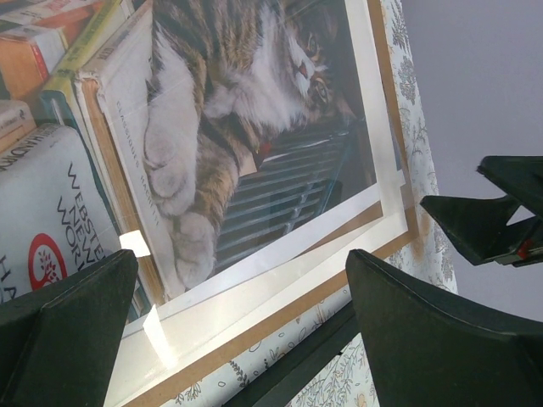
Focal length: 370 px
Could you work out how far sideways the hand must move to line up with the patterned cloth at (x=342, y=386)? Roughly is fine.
Right 7 cm.
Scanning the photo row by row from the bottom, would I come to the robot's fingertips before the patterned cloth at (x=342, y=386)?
No.
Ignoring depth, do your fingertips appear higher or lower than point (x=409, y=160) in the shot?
Lower.
